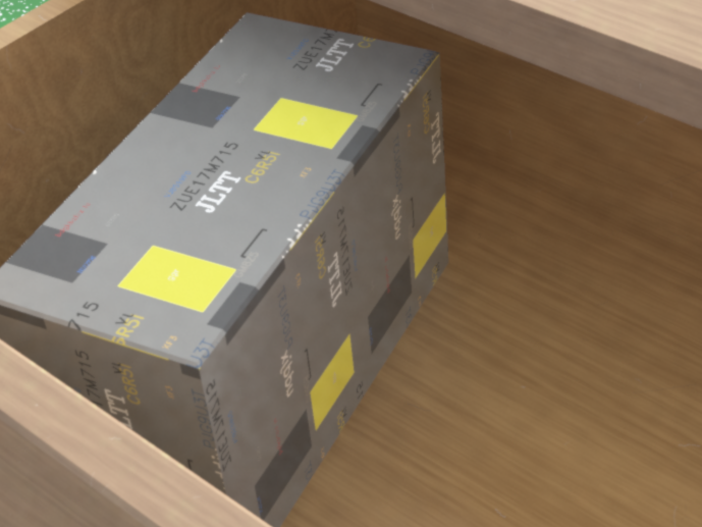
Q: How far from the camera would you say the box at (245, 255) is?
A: The camera is 31.8 centimeters from the box at (245, 255).
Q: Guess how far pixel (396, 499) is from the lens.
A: I'd say 36.0 centimeters.
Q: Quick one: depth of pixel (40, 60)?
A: It's about 37.3 centimeters away.
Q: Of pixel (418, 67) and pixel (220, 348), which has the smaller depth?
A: The closer one is pixel (220, 348).
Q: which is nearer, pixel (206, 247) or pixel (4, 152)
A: Pixel (206, 247) sits closer.
